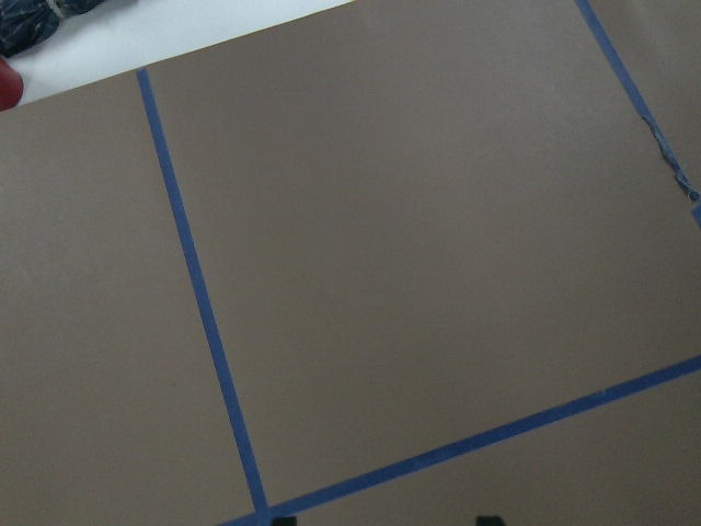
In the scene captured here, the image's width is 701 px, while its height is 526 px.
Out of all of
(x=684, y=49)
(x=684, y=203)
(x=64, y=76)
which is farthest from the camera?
(x=64, y=76)

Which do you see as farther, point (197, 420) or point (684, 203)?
point (684, 203)

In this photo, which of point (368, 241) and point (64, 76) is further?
point (64, 76)

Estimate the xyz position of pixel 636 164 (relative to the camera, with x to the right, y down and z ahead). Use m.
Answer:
(0.237, -0.084, 0.422)

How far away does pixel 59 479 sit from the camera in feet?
1.24

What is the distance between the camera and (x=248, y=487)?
0.37 meters

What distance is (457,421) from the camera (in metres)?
0.38

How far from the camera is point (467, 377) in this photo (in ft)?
1.27

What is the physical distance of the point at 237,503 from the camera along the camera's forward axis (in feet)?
1.21

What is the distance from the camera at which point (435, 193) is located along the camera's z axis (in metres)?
0.42

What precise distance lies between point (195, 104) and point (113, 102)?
0.07m

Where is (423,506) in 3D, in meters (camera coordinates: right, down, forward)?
(0.052, 0.173, 0.366)

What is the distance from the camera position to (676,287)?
39.6cm

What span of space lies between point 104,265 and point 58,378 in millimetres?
94

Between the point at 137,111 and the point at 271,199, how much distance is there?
14.8 cm

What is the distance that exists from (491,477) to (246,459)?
0.587ft

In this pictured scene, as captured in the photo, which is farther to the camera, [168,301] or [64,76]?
[64,76]

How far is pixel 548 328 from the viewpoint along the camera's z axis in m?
0.39

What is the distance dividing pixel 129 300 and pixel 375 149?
0.24 metres

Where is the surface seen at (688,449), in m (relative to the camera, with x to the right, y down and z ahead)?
(0.245, 0.134, 0.368)

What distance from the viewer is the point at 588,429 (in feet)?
1.23

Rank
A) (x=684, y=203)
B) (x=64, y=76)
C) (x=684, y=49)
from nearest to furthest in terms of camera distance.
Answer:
(x=684, y=203) < (x=684, y=49) < (x=64, y=76)

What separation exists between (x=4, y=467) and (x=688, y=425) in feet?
1.67
